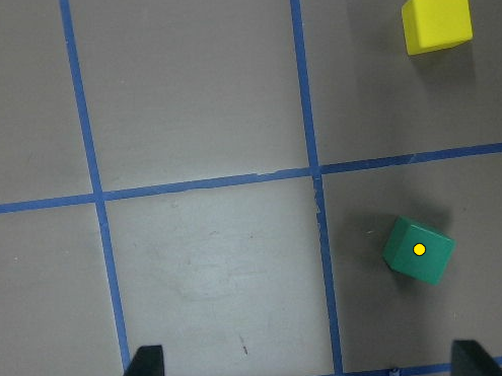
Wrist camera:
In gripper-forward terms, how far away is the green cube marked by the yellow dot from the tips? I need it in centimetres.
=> approx. 30.0 cm
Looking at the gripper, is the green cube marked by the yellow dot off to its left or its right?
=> right
